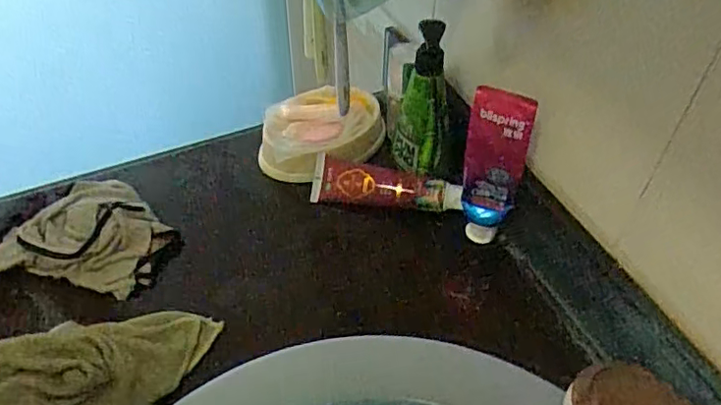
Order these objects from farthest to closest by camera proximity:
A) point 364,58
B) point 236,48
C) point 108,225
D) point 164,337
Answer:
1. point 364,58
2. point 236,48
3. point 108,225
4. point 164,337

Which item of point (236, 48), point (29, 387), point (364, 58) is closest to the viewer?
point (29, 387)

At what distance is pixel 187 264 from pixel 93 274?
0.273 feet

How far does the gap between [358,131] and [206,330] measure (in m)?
0.260

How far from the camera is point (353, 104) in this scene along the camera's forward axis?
25.96 inches

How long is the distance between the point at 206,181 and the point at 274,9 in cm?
19.8

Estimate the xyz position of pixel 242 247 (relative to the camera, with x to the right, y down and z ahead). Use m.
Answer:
(-0.121, 0.046, 0.596)

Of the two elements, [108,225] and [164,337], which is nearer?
[164,337]

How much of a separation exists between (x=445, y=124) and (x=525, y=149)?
96mm

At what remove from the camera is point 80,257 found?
54.2 centimetres

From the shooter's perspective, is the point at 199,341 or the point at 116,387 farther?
the point at 199,341

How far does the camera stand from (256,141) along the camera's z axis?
2.216 ft

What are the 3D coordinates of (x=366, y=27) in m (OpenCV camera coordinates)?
(0.008, -0.224, 0.743)

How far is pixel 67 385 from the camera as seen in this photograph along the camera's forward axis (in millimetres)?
452

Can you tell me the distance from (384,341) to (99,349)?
229mm

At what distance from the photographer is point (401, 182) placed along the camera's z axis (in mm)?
601

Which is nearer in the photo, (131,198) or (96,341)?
(96,341)

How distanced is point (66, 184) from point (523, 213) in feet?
1.568

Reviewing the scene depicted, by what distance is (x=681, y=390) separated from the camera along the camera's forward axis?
0.405 meters

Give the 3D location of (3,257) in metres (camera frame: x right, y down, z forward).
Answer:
(-0.336, 0.051, 0.552)

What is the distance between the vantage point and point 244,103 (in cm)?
78.0

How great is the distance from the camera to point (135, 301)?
54.7cm

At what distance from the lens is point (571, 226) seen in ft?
1.678
